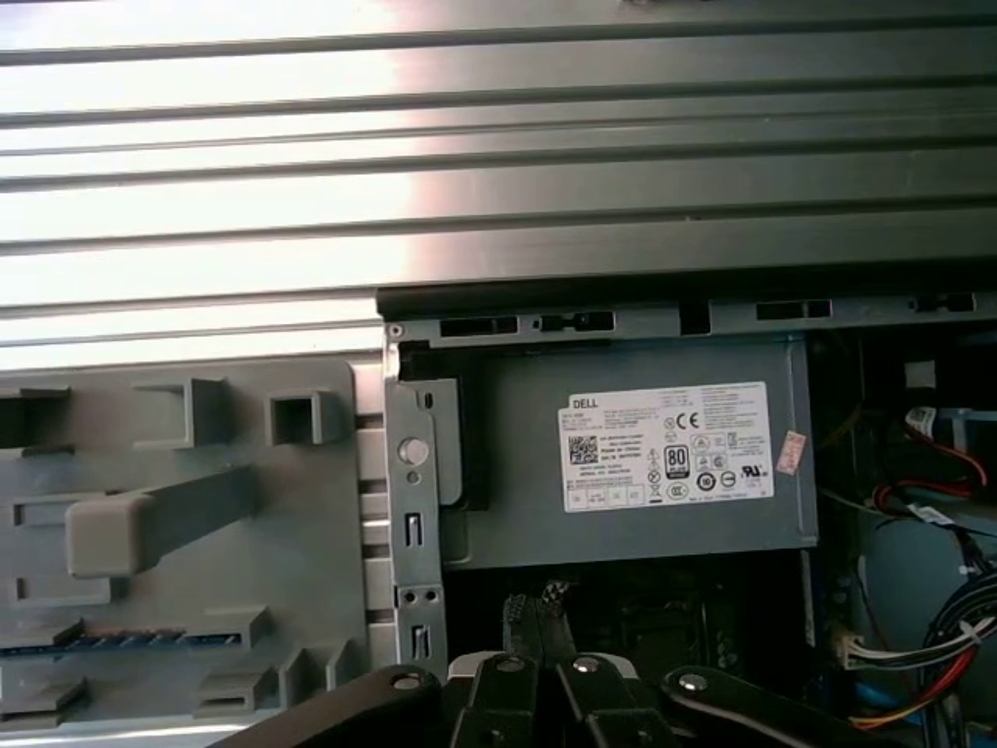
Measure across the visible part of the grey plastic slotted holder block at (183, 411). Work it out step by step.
Actual size ≈ 3.6 cm
Opposite edges: (183, 382), (183, 448)
Apparent size = 448 - 382 = 66 px
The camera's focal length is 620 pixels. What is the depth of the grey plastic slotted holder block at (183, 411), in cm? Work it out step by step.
Distance from the camera = focal length × actual size / apparent size = 620 × 3.6 / 66 = 33.8 cm
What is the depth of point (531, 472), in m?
0.22
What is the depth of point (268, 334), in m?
0.38
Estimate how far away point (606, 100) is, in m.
0.39
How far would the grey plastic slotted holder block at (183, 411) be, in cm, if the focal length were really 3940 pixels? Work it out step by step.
Distance from the camera = focal length × actual size / apparent size = 3940 × 3.6 / 66 = 214.9 cm
